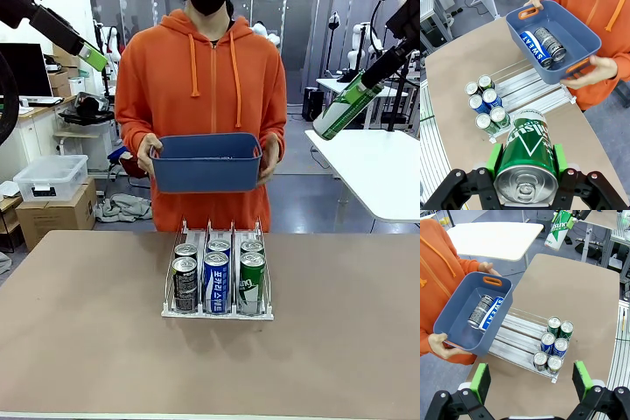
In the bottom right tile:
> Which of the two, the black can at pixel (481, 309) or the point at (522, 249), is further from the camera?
the point at (522, 249)
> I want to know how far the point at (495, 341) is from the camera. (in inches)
approximately 28.7in
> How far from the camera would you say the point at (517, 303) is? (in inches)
approximately 33.3in
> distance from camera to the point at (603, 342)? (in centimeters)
approximately 67.5cm
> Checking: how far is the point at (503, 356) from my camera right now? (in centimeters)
approximately 68.7cm
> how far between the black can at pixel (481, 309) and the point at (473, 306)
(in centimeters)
approximately 10.1cm
